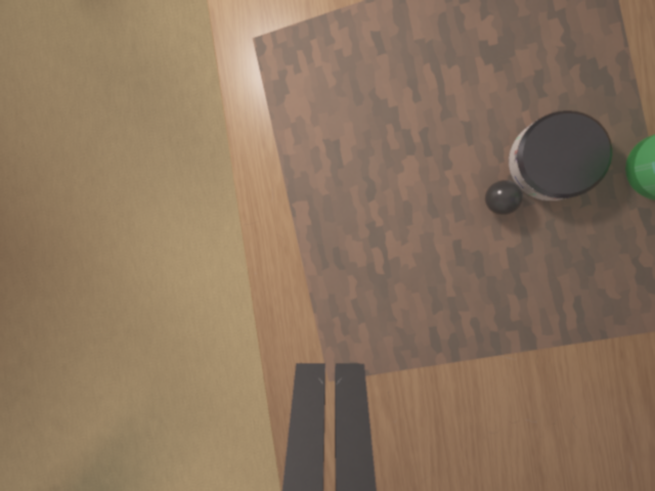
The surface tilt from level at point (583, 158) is 0°.
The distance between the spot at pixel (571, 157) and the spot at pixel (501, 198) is 73 mm.
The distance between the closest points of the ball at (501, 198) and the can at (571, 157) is 4 mm.
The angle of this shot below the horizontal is 80°.
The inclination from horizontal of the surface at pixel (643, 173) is 90°.
